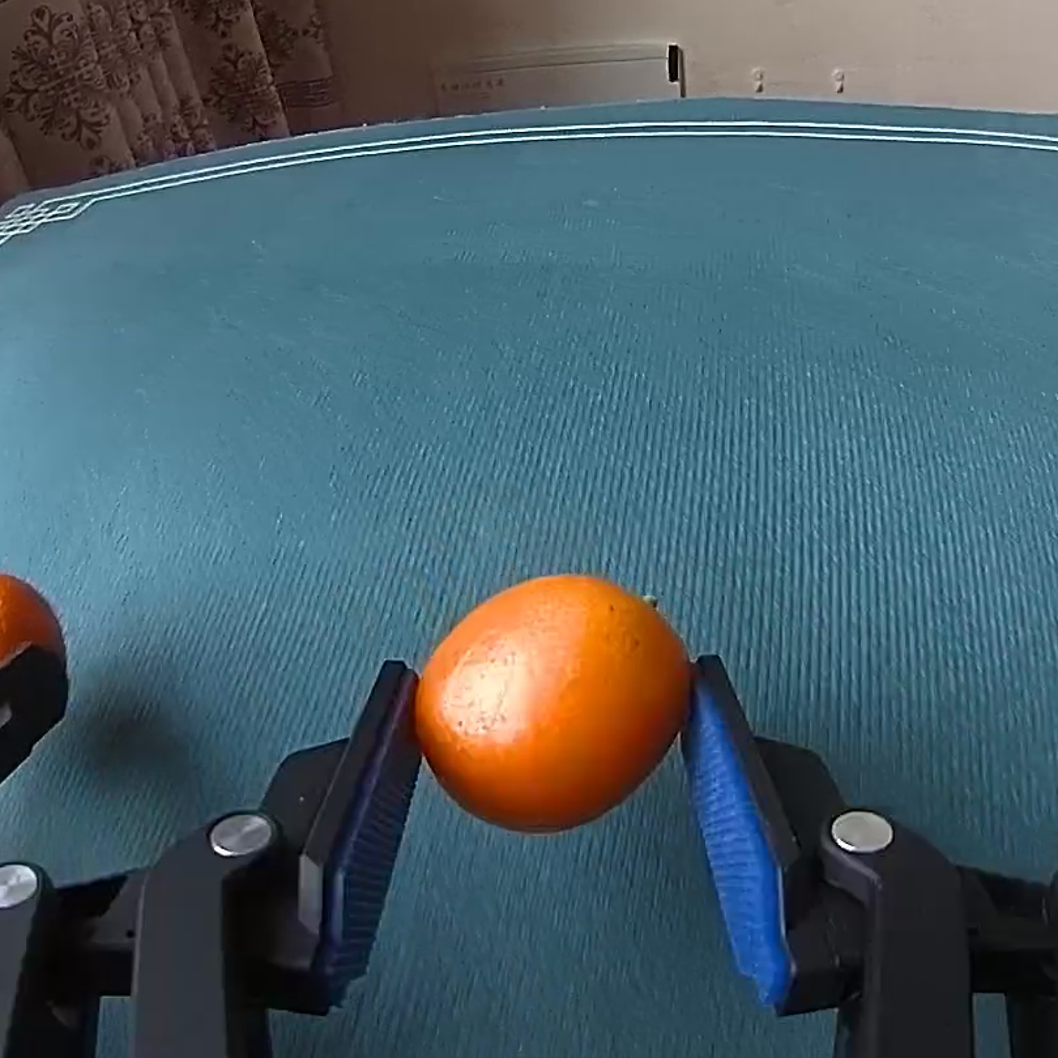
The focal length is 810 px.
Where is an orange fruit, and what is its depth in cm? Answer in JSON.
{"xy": [555, 695], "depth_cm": 10.1}
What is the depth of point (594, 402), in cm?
22.9
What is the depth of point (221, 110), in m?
0.905
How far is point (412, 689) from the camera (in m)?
0.112
